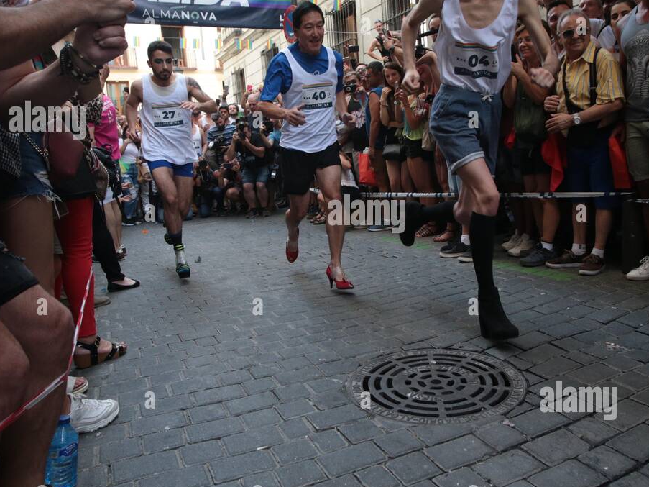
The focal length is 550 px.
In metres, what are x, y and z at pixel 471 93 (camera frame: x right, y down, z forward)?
(1.02, -1.04, 3.78)

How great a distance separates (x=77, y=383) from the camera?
10.4 feet

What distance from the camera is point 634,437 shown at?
7.28 ft

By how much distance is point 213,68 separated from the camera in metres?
35.4

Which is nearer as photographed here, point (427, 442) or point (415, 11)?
point (427, 442)

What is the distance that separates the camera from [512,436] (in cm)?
231

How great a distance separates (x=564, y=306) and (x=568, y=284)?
0.66m

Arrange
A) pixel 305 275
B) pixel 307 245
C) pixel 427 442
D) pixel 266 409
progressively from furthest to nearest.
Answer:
pixel 307 245 → pixel 305 275 → pixel 266 409 → pixel 427 442

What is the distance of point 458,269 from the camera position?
18.0 ft

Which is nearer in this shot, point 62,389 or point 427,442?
point 62,389

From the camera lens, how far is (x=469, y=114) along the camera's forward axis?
12.3ft

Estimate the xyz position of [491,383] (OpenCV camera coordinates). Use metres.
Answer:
(0.87, 0.73, 2.83)

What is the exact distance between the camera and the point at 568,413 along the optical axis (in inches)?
96.6

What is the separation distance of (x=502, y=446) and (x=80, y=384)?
228cm

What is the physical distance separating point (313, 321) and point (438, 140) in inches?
63.0

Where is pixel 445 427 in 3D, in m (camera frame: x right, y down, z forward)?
(0.54, 0.82, 2.43)

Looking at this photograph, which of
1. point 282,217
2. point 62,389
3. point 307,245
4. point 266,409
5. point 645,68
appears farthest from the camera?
point 282,217

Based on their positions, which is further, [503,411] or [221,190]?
[221,190]

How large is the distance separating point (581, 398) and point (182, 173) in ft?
16.7

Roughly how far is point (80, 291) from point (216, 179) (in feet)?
31.6

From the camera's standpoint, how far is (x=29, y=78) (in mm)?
1907

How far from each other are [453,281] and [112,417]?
317 cm

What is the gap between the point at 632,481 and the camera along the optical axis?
194 cm
